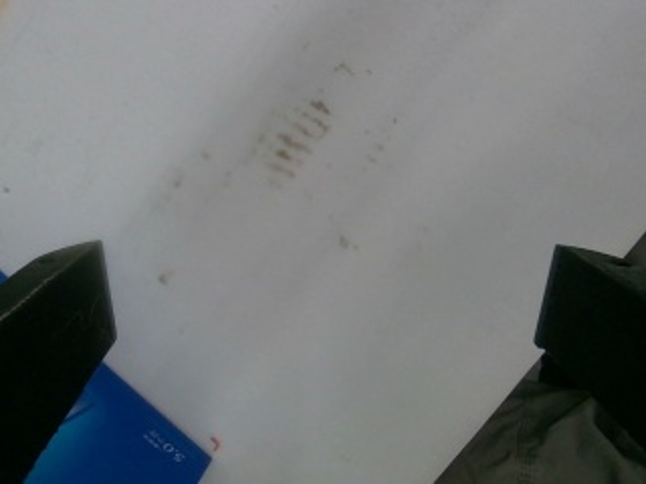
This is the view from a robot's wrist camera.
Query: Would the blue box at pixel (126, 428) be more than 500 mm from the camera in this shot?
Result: No.
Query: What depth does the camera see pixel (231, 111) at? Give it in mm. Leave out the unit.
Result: 332
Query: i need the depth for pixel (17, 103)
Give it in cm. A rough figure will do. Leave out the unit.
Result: 34
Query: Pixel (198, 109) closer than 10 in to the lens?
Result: No.
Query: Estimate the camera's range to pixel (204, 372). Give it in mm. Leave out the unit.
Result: 334
